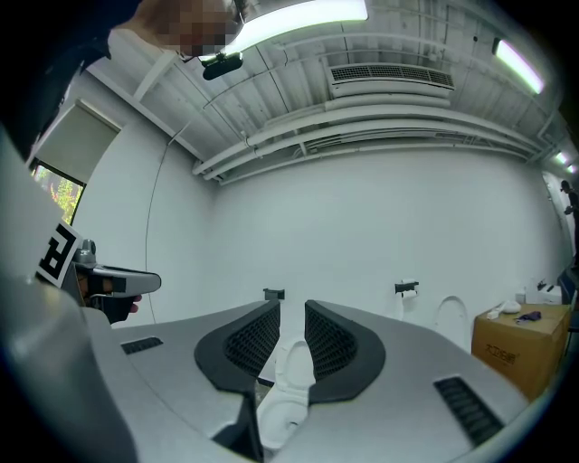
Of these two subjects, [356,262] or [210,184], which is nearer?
[356,262]

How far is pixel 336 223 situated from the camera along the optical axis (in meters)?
1.221

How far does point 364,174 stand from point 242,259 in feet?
5.265

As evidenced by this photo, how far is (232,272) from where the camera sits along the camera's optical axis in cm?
146.8

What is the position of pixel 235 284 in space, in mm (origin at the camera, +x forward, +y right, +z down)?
(1410, -627, 560)

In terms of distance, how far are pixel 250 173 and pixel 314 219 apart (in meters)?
1.092

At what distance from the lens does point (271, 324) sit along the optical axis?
0.094 m

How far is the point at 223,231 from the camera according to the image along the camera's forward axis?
5.529 feet

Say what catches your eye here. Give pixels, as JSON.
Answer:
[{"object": "toilet", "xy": [288, 381]}]

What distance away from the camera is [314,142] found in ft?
4.386

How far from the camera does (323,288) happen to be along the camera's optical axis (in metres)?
1.108

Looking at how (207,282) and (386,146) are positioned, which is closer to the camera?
(386,146)

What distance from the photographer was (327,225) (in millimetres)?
1245

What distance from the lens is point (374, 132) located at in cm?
113.2

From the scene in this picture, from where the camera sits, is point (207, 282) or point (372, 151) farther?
point (207, 282)

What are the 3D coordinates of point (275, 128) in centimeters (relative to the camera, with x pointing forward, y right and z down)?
(112.0, -15.7, -102.4)

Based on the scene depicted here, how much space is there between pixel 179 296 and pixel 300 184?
1.895 meters

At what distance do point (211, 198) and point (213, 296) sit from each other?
1.410m
